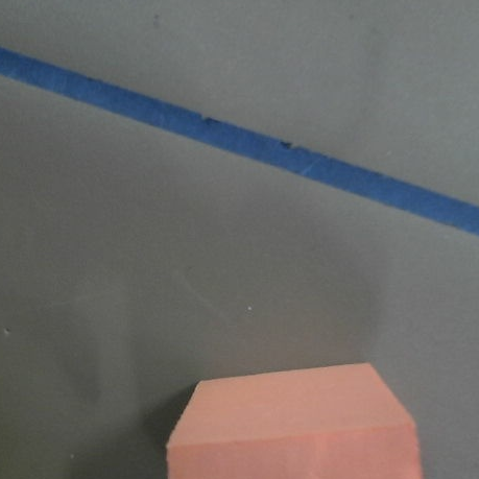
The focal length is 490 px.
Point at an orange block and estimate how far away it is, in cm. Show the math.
Pixel: (324, 429)
Edges: (175, 428), (414, 428)
Span in the image = 414 − 175 = 239 px
Real span ≈ 6.1 cm
Depth = focal length × real span / span in the image = 490 × 6.1 / 239 = 12.5 cm
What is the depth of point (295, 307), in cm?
17.7
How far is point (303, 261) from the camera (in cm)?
17.6
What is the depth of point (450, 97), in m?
0.173
